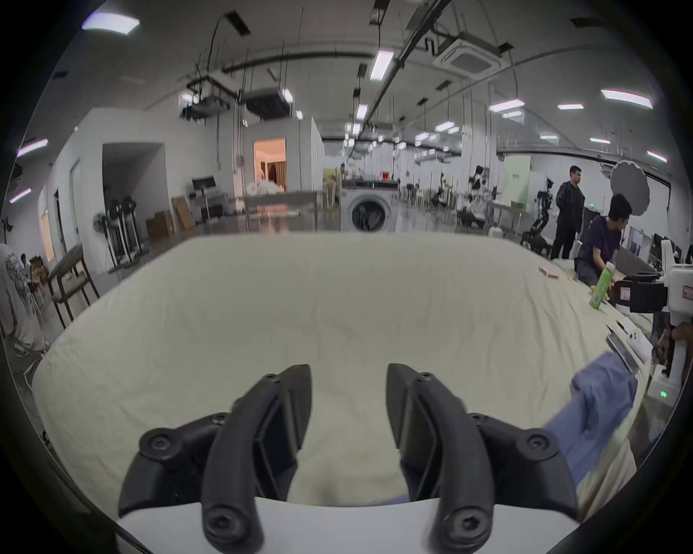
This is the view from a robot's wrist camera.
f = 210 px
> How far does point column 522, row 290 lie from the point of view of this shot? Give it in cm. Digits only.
50.0
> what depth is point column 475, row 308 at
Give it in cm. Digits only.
42.9
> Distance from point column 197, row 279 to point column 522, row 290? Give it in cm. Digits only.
103.8
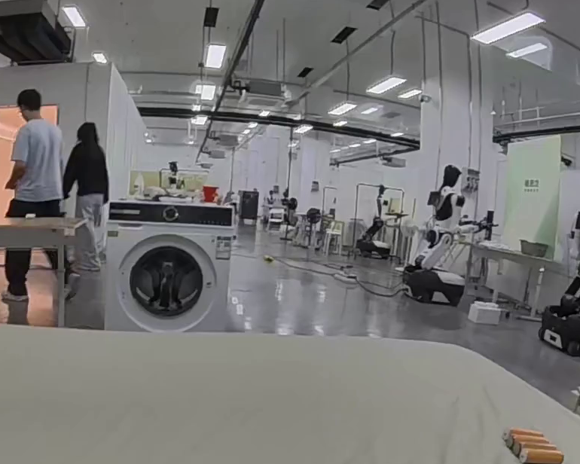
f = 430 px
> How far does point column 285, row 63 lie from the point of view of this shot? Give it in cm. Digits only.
868.2
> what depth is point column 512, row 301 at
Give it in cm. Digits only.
534.4
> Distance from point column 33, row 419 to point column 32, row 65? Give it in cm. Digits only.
728.0
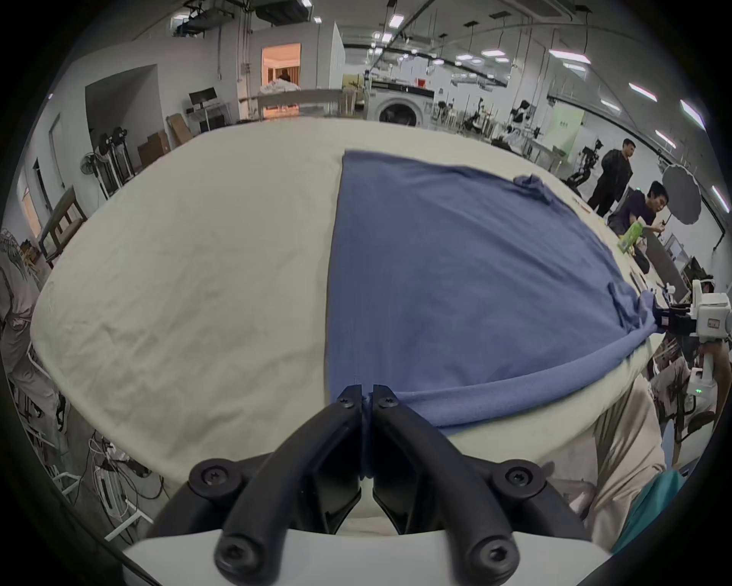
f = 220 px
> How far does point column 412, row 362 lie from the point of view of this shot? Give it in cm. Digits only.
15.7
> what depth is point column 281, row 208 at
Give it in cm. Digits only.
23.8
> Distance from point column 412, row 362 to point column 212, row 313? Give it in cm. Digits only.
16.5
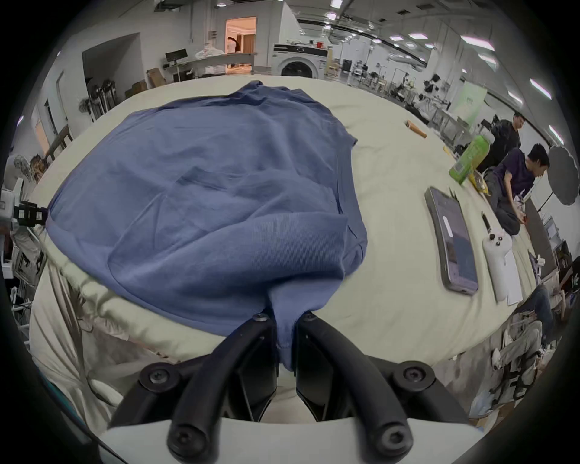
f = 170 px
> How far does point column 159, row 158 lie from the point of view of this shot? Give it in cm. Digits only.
20.0
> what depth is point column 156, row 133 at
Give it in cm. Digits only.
24.1
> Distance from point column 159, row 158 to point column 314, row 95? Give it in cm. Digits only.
49.0
